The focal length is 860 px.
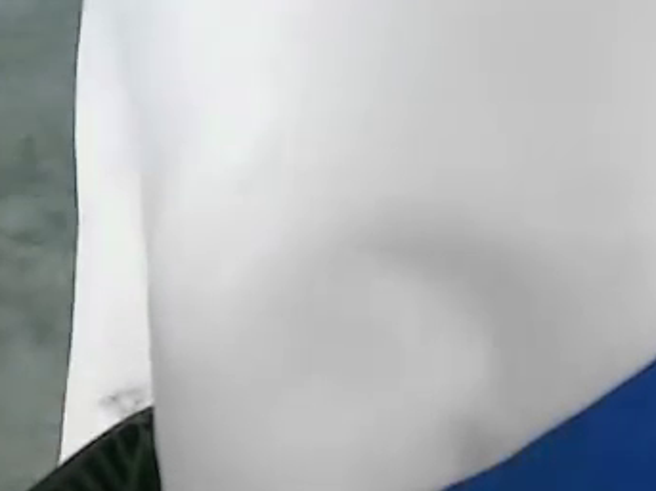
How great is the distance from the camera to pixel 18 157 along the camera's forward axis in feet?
0.89

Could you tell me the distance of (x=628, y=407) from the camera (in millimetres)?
251

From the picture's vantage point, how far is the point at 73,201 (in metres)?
0.27

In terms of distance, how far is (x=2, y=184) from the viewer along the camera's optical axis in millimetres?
272

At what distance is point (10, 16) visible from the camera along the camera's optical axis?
273 millimetres

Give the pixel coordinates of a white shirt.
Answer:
(435,209)

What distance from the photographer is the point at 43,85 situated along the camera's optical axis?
273 millimetres

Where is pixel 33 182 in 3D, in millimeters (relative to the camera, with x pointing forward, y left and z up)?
(272, 93, 20)

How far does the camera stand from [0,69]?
27.3 cm

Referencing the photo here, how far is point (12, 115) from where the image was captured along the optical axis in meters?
0.27

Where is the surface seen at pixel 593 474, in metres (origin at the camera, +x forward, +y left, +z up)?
(0.249, -0.077, -0.066)
